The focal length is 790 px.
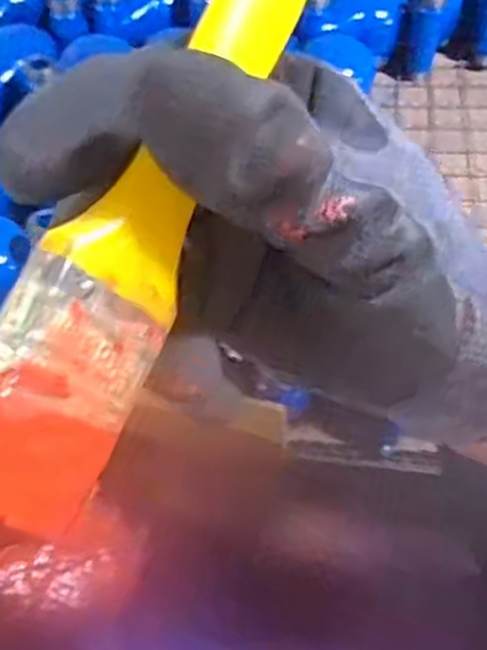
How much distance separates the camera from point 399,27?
0.875 meters

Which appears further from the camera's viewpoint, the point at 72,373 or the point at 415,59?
the point at 415,59

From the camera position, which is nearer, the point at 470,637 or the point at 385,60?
the point at 470,637

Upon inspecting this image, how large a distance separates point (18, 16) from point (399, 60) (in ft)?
1.396

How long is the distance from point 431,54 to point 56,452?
845 mm

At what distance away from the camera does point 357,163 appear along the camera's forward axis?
175 mm

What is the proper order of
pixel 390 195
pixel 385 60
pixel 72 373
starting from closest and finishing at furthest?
pixel 72 373 < pixel 390 195 < pixel 385 60

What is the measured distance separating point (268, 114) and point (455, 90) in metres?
0.794

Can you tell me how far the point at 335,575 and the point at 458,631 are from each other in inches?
4.71

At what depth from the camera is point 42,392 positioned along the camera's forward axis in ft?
0.481

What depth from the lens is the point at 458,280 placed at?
19.3cm

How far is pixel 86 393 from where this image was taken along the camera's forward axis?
0.154 metres

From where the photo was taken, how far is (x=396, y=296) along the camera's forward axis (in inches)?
7.19

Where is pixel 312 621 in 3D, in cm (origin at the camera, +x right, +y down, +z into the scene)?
(6.4, 27.8, 73.4)

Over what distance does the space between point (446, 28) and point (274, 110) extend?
0.813 m

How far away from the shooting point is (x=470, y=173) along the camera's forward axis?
0.799 metres

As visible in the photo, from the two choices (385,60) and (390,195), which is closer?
(390,195)

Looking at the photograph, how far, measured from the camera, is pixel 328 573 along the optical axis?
2.481 feet

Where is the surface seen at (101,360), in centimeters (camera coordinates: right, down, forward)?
(-2.9, 0.7, 15.5)

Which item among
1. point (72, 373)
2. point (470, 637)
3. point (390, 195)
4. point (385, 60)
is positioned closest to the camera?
point (72, 373)

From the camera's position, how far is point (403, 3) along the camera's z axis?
0.875m

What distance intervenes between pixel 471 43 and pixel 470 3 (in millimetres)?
41

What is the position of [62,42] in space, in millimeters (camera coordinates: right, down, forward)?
(-194, -302, 837)
